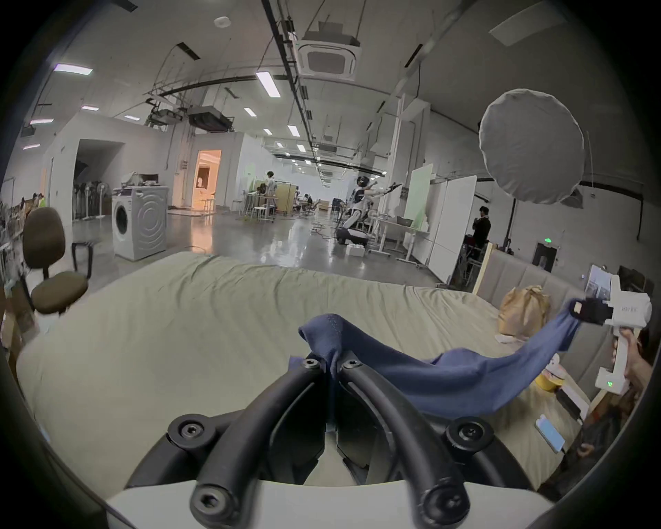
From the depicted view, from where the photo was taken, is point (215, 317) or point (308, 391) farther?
point (215, 317)

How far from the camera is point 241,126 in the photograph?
222.21 inches

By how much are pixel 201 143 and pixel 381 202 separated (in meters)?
6.653

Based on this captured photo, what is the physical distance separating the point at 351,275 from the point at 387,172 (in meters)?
4.510

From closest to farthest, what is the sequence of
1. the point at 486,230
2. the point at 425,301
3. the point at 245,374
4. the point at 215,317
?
1. the point at 245,374
2. the point at 215,317
3. the point at 425,301
4. the point at 486,230

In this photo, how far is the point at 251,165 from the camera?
6.243 meters

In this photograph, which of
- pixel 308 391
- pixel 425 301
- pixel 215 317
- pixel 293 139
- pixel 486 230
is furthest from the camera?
pixel 293 139

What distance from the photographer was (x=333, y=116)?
6.262 m

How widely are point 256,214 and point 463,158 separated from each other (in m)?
7.599

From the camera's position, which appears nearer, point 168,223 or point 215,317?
point 215,317

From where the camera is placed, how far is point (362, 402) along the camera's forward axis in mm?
66

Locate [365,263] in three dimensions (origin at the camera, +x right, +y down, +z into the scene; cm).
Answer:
(58.5, -2.2, 322.3)

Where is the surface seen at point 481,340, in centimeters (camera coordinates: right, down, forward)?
(62.1, 30.8, 61.4)

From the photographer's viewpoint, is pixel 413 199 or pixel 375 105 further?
pixel 375 105

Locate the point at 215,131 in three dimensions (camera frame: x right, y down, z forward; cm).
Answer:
(-404.7, -473.4, 506.9)

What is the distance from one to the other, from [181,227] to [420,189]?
5.241 m

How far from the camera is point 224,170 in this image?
221.76 inches

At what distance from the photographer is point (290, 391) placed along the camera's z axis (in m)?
0.068

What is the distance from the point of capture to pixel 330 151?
672.8 centimetres

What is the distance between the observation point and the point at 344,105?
561.0 centimetres

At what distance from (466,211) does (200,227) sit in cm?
502.1

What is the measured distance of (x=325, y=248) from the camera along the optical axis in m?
3.716

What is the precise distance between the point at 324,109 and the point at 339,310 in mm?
8166
